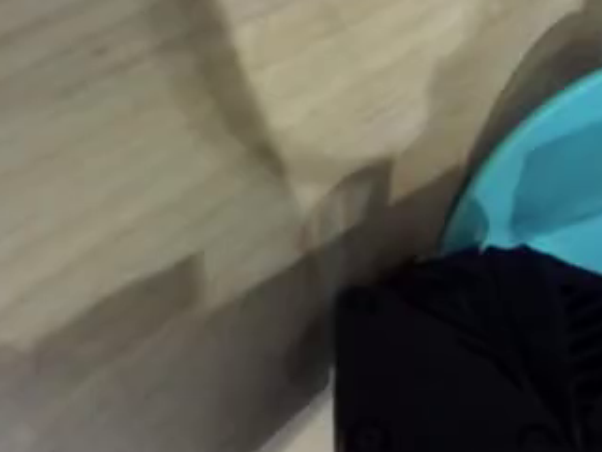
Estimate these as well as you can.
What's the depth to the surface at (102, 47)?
roughly 81 mm
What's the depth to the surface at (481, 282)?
roughly 173 mm
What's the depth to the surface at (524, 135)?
roughly 187 mm
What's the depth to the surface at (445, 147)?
roughly 172 mm
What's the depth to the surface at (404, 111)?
roughly 146 mm
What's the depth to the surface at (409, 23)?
roughly 132 mm
